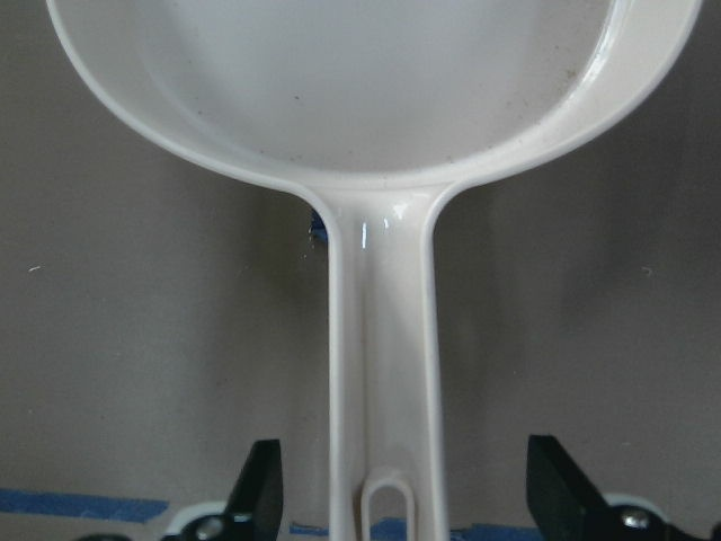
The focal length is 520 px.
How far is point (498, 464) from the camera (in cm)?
21.5
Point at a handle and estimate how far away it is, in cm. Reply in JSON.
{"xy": [386, 436], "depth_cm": 15.4}
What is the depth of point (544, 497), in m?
0.135
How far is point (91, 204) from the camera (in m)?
0.217
